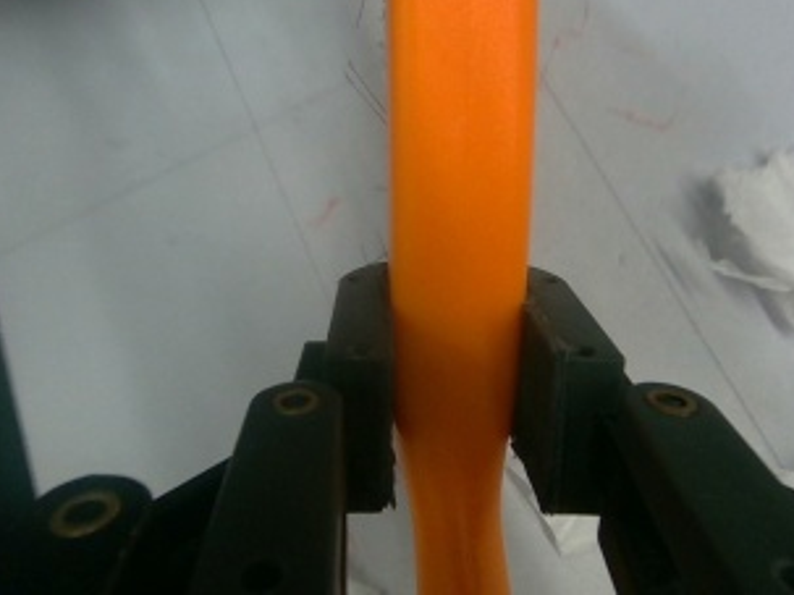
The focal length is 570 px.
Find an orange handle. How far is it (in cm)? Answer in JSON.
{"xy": [462, 6], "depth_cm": 7.8}
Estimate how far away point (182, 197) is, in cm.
19.1
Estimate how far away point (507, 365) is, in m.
0.091
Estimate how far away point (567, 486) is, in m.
0.078
